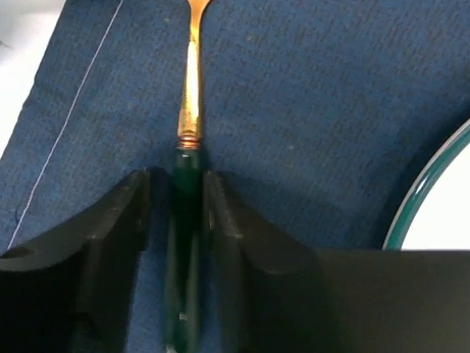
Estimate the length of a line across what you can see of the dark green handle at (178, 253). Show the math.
True size ~ 1.2 cm
Edge pixels: (167, 253), (199, 254)
Apparent size = sqrt((199 - 167)**2 + (254 - 253)**2) = 32 px
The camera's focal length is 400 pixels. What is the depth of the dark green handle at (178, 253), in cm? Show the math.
Depth = focal length * true size / apparent size = 400 * 1.2 / 32 = 15.0 cm
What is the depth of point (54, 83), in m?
0.153
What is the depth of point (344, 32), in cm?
13.6
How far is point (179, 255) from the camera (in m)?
0.145
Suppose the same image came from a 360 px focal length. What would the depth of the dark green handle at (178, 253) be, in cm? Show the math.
Depth = focal length * true size / apparent size = 360 * 1.2 / 32 = 13.5 cm
